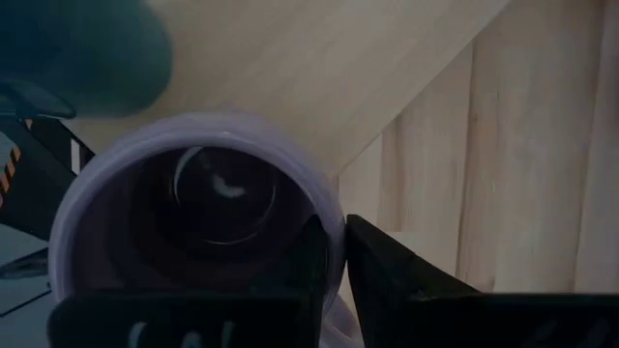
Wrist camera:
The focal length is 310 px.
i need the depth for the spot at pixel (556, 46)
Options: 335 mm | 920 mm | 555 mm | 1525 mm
335 mm

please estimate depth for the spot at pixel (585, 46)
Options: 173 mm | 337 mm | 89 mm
337 mm

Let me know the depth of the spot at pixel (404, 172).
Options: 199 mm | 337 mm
337 mm

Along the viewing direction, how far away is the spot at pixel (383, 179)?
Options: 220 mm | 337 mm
337 mm

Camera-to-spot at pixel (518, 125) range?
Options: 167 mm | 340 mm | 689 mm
340 mm

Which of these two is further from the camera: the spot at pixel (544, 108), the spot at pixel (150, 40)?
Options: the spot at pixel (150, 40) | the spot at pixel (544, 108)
the spot at pixel (544, 108)

